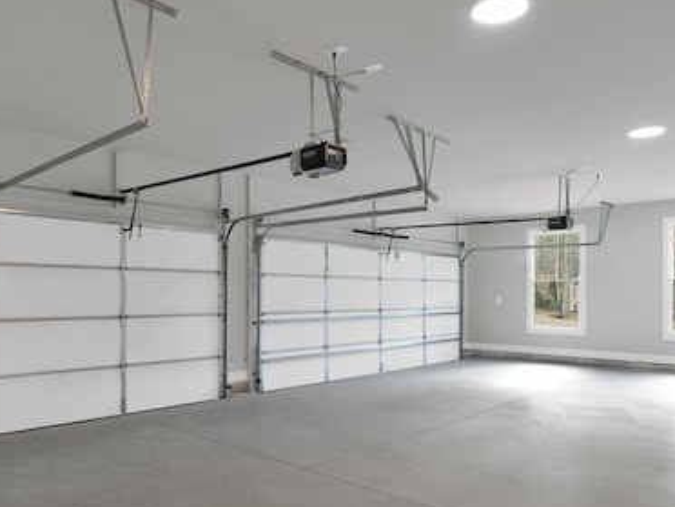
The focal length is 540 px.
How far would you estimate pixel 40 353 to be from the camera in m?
4.84

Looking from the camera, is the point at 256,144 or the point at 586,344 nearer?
the point at 256,144

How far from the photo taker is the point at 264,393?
267 inches

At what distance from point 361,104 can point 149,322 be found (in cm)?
329

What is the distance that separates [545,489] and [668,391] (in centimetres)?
486

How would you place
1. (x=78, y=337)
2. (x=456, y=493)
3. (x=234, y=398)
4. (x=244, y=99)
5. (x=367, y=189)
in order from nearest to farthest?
(x=456, y=493) < (x=244, y=99) < (x=78, y=337) < (x=234, y=398) < (x=367, y=189)

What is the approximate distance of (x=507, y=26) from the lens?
3.21m

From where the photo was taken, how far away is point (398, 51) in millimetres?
3482

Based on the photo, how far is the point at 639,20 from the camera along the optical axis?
3205 mm

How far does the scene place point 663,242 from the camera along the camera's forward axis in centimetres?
949

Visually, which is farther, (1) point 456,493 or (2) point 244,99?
(2) point 244,99

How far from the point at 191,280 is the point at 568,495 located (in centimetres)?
437

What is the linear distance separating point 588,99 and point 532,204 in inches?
214

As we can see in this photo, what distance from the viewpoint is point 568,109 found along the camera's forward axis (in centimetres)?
473

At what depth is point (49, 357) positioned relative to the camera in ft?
16.1

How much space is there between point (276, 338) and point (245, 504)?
13.2 ft

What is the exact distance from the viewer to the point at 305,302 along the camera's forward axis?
7.57 metres

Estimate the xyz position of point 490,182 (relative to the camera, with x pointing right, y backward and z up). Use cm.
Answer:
(206, -767, 95)

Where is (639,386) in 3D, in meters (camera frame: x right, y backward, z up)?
(4.13, -7.78, -1.85)

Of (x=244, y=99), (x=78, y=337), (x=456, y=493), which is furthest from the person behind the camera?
(x=78, y=337)

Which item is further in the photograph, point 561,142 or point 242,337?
point 242,337

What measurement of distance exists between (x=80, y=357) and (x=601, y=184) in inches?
280

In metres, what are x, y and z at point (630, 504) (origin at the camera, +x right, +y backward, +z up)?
(1.74, -3.34, -1.51)
